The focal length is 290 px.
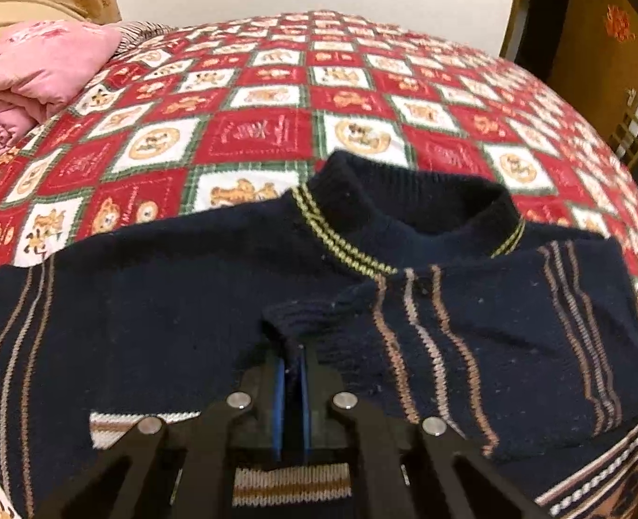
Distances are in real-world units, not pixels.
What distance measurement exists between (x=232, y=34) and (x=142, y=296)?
730mm

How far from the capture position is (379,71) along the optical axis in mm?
379

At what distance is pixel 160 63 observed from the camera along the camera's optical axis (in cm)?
40.6

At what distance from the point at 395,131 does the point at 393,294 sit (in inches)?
7.50

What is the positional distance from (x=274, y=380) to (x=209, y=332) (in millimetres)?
57

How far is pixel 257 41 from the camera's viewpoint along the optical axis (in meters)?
0.472

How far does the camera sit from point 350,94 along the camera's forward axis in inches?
12.11

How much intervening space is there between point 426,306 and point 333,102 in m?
0.247

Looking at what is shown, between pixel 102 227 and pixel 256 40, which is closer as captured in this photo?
pixel 102 227

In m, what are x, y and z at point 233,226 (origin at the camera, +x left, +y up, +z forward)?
(0.048, 0.019, 0.156)

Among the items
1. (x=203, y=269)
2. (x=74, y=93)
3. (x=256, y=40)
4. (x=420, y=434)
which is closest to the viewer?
(x=420, y=434)

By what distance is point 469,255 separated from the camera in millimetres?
171

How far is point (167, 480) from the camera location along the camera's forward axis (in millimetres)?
49

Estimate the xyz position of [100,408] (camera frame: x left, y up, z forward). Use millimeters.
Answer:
(105, -73, 96)

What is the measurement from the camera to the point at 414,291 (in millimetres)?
148

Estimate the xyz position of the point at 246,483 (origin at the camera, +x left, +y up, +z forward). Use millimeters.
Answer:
(29, -95, 93)

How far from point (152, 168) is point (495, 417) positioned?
0.955ft

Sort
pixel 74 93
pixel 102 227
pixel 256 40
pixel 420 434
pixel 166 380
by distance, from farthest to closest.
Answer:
pixel 256 40 > pixel 74 93 > pixel 102 227 > pixel 166 380 > pixel 420 434

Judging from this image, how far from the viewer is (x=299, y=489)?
0.309ft

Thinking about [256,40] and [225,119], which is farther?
[256,40]

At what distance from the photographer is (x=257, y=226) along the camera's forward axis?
0.518 ft

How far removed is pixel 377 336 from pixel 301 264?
56mm

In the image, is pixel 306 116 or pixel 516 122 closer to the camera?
pixel 306 116
